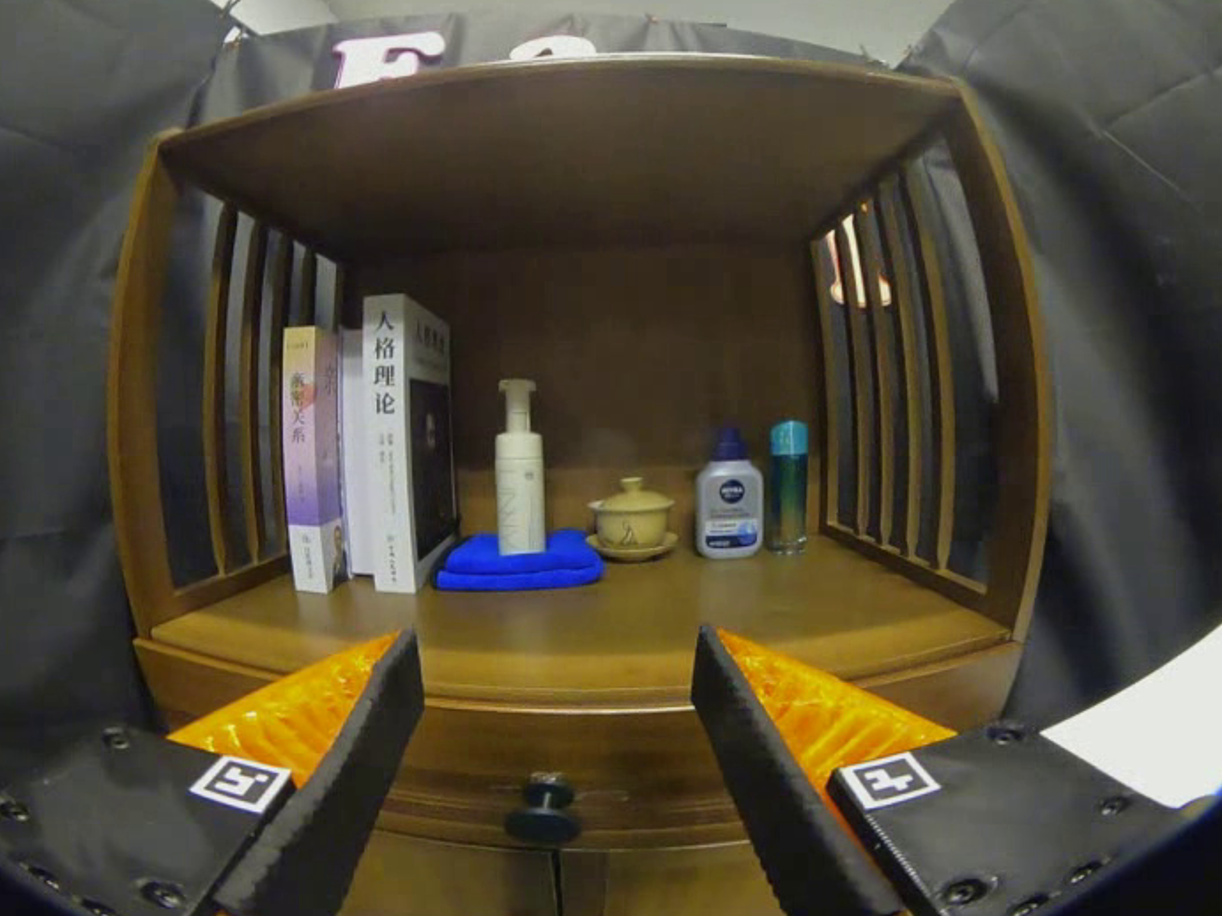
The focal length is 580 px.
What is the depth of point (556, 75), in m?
0.281
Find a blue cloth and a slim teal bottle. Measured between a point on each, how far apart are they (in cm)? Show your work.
Blue cloth: at (478, 568), depth ≈ 44.2 cm
Slim teal bottle: at (786, 506), depth ≈ 51.0 cm
Offset in the image plane ≈ 27.8 cm
Depth offset = 51.0 - 44.2 = 6.8 cm
Total distance = √(offset in the image plane² + depth offset²) = √(27.8² + 6.8²) = 28.6 cm
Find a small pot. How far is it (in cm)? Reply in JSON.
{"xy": [635, 511], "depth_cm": 51.0}
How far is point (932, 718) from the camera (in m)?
0.234
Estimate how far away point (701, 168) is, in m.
0.414
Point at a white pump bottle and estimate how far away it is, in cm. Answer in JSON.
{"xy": [519, 476], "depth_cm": 50.4}
